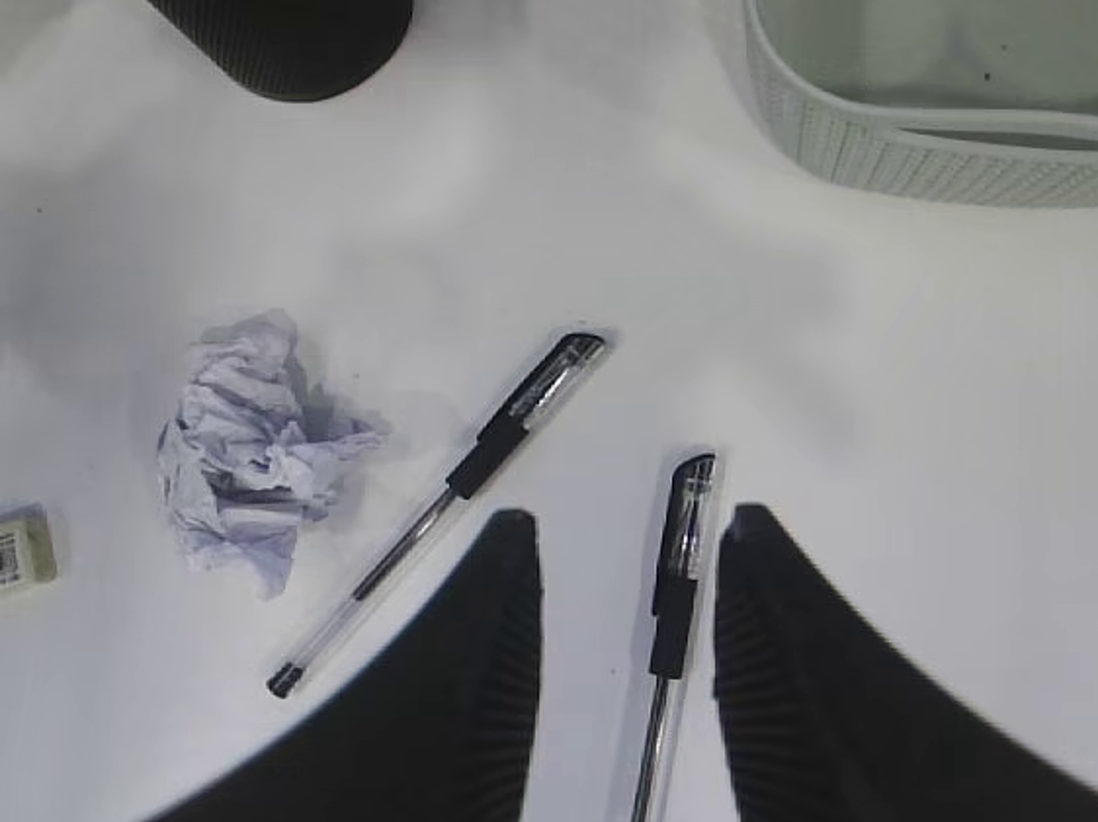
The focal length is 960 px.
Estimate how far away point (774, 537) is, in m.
0.107
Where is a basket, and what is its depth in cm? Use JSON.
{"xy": [983, 53], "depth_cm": 32.4}
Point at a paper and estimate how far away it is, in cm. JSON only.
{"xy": [245, 467], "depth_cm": 28.3}
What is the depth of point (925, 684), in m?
0.080
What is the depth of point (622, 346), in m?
0.318
